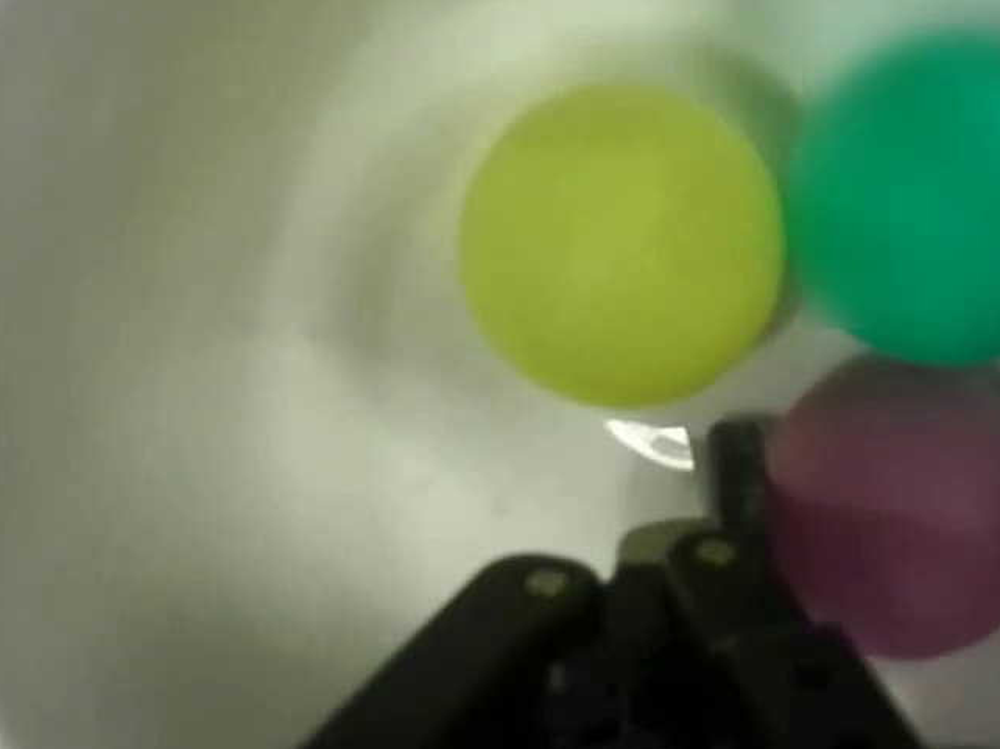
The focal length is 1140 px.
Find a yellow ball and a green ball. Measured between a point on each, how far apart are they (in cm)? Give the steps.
Yellow ball: pixel (620, 228), depth ≈ 13.8 cm
Green ball: pixel (958, 196), depth ≈ 13.2 cm
Offset across the image ≈ 3.9 cm
Depth offset = 13.8 - 13.2 = 0.6 cm
Total distance = √(offset across the image² + depth offset²) = √(3.9² + 0.6²) = 3.9 cm
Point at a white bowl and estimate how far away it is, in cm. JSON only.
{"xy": [218, 450], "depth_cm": 13.7}
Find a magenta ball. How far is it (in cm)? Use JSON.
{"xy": [910, 489], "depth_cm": 14.3}
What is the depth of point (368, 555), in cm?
15.4
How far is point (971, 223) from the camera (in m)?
0.132
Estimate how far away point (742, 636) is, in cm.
10.3
